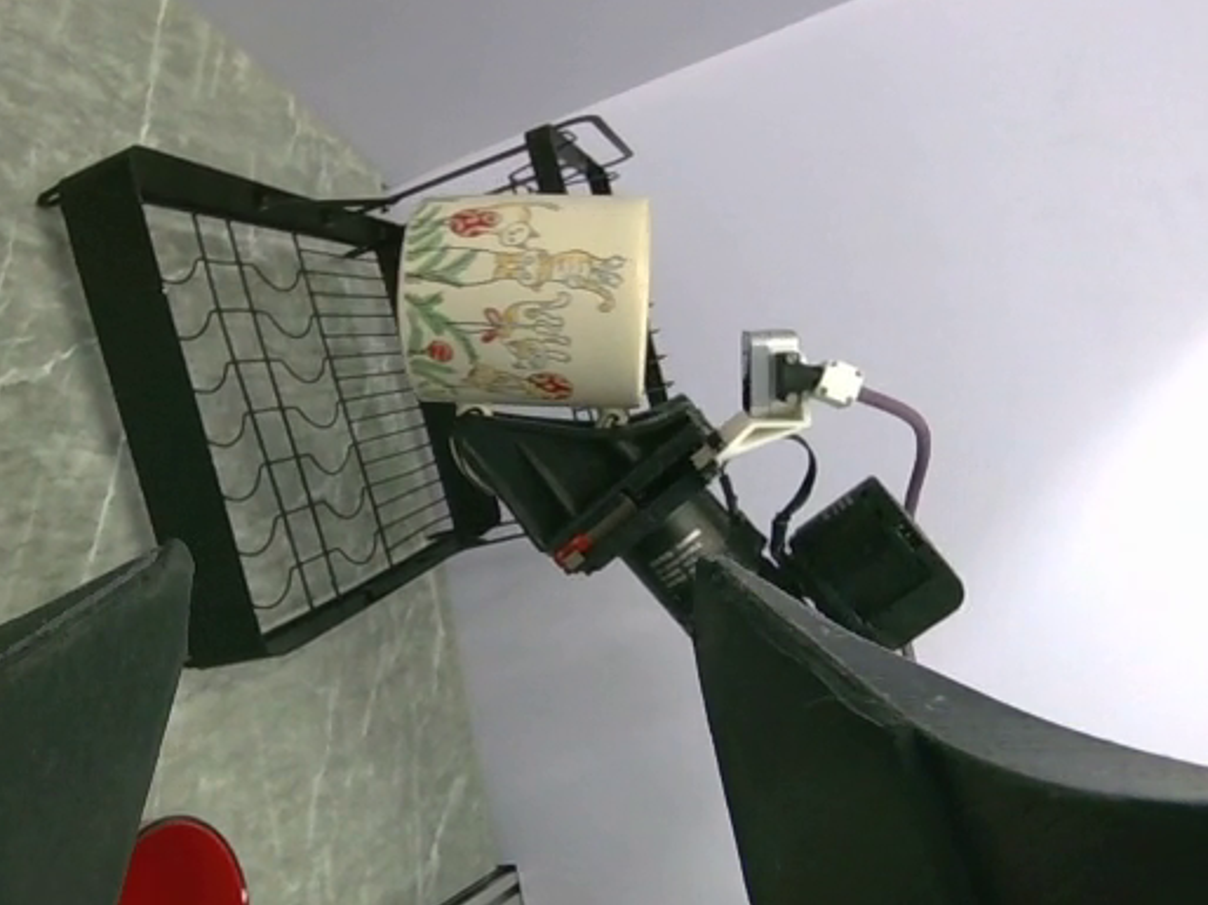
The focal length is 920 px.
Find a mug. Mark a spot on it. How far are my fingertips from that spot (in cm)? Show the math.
Where the fingertips would meet: pixel (439, 574), depth: about 14.9 cm
Mug: pixel (522, 287), depth: about 40.3 cm
Forward = object depth - fingertip depth = 40.3 - 14.9 = 25.4 cm
Right of the fingertips: about 2.6 cm
Down from the fingertips: about -9.5 cm
Distance = sqrt(forward^2 + right^2 + down^2) = sqrt(25.4^2 + 2.6^2 + (-9.5)^2) = 27.2 cm
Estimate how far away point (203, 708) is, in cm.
53.0
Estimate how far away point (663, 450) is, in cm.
43.0
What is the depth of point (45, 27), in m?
0.553
